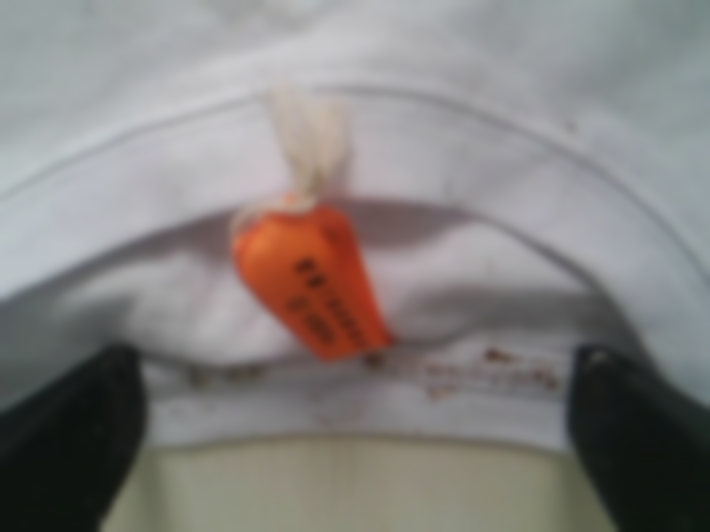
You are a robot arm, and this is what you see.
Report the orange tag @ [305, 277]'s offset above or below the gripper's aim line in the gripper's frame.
up: 3.4 cm

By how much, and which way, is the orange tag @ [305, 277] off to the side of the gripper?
left: 1.0 cm

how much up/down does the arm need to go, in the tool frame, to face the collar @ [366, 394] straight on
down: 0.5 cm

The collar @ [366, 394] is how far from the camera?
12.6 cm

